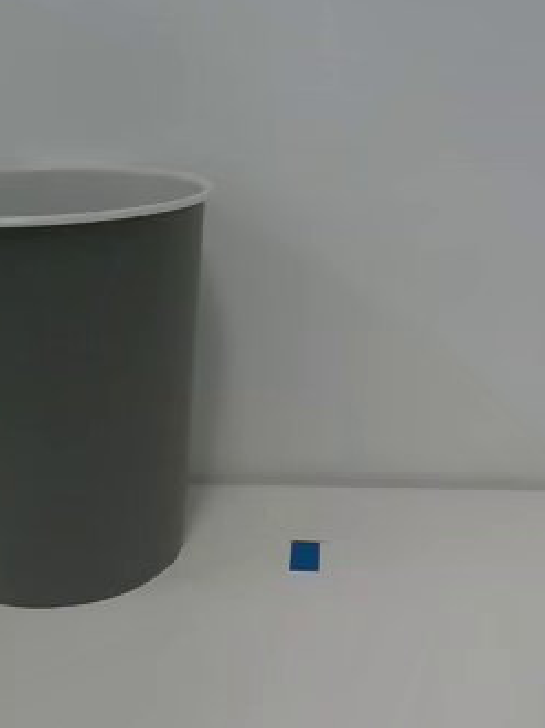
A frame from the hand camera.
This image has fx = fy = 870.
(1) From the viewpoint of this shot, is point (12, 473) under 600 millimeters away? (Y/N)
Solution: Y.
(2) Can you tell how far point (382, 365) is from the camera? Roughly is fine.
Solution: Roughly 631 millimeters.
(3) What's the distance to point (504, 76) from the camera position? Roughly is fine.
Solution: Roughly 566 millimeters.
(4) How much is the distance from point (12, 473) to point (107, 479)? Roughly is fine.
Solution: Roughly 52 millimeters.
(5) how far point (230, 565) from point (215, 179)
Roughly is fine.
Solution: Roughly 253 millimeters.
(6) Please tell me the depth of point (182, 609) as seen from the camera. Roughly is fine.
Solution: Roughly 498 millimeters.
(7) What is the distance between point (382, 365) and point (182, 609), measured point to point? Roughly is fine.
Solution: Roughly 235 millimeters.
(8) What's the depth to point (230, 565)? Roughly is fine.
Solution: Roughly 545 millimeters.
